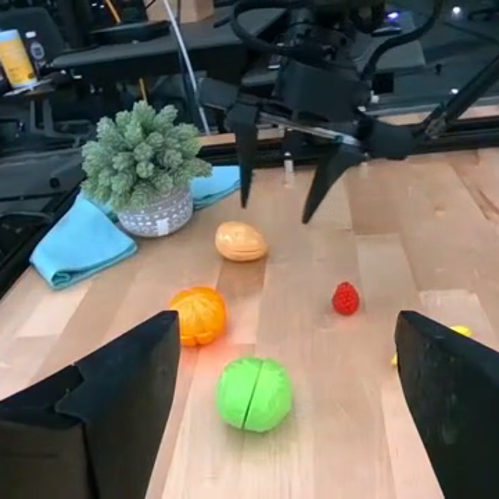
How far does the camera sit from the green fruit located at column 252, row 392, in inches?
11.2 in
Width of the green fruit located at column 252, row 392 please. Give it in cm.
4.9 cm
